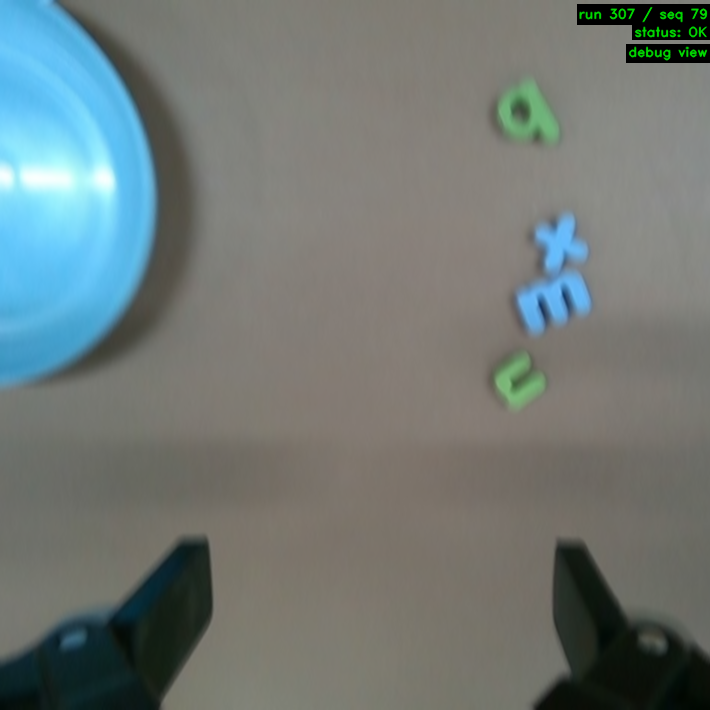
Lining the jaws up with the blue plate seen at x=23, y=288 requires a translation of 19.8 cm left and 8.5 cm up.
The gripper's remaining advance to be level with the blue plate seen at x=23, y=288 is 14.7 cm.
